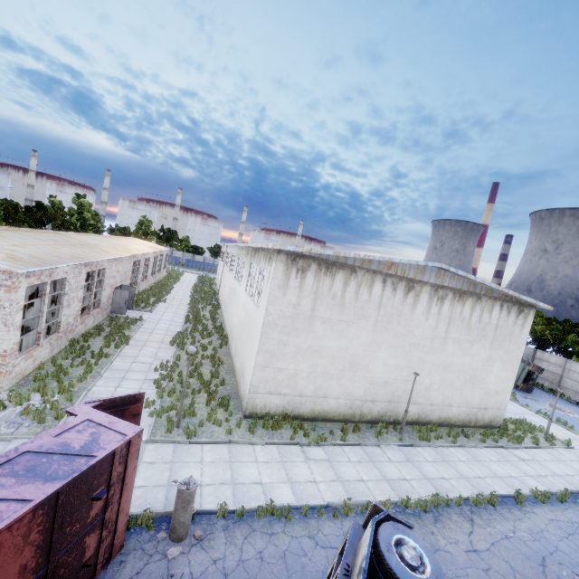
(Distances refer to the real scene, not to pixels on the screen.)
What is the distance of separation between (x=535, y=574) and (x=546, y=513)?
3.98m

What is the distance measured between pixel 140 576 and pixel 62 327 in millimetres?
14054

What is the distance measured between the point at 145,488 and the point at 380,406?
1140cm

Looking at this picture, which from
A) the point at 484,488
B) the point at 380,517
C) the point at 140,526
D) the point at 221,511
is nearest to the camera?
the point at 380,517

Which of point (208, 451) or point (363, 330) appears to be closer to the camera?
point (208, 451)

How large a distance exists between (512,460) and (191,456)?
15.8 m

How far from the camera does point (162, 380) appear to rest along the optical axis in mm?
15297

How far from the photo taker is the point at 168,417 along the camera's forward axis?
39.4 feet

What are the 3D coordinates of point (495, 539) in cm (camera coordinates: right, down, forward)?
(682, 828, 959)

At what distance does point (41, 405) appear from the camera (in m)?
11.4

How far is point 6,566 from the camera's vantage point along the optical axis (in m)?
4.26

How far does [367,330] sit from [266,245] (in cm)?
657

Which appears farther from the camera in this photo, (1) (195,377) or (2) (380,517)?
(1) (195,377)

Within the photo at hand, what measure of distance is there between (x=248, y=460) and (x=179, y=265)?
240 feet

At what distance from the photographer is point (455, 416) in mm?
17031

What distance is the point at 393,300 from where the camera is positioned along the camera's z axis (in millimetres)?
14656

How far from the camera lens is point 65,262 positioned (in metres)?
15.2

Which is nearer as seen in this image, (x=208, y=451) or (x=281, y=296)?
(x=208, y=451)

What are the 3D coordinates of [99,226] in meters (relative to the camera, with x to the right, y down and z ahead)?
(-51.31, -17.02, 78.38)

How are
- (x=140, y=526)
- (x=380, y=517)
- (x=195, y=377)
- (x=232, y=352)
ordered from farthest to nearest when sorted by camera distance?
(x=232, y=352) > (x=195, y=377) > (x=140, y=526) > (x=380, y=517)

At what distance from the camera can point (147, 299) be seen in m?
30.8

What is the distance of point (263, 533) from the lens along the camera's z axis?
8.11 meters

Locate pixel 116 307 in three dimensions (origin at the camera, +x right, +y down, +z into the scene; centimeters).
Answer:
(-1479, 151, 2472)
